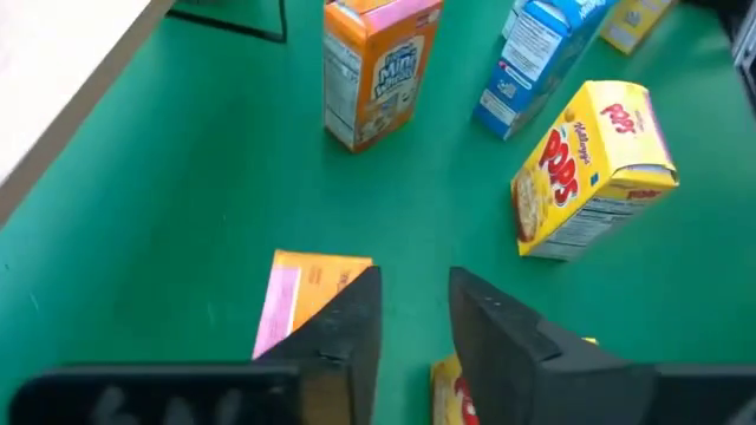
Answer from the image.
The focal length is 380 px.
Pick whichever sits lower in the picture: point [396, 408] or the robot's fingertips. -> point [396, 408]
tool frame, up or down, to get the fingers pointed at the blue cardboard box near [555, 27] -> up
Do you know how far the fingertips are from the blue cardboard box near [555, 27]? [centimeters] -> 23.8
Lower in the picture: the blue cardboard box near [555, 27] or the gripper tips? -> the gripper tips
